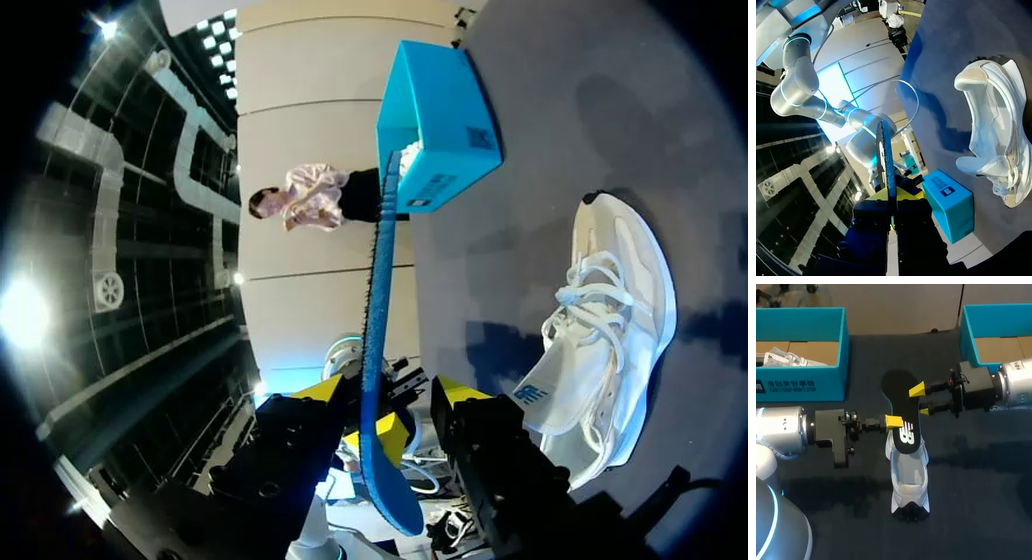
Which one's nearer, the insole at (378, 338) or the spot at (599, 281)?
Answer: the insole at (378, 338)
Which one's nearer, the spot at (499, 215) or the spot at (324, 95)?
Answer: the spot at (499, 215)
Which one's nearer, the spot at (213, 436) or the spot at (348, 481)?
Answer: the spot at (348, 481)
Tell me the distance between the spot at (429, 463) and the insole at (378, 338). Round it.
Answer: 8 feet
Tell me how far into the scene the spot at (305, 296) sits, measured from the camera. Round it.
Answer: 6 feet
How far is the spot at (429, 463) from where the picture was taken? Round it.
Answer: 6 feet
How far is it from the spot at (305, 296) over to the spot at (213, 436)? Round it.
Answer: 17 feet
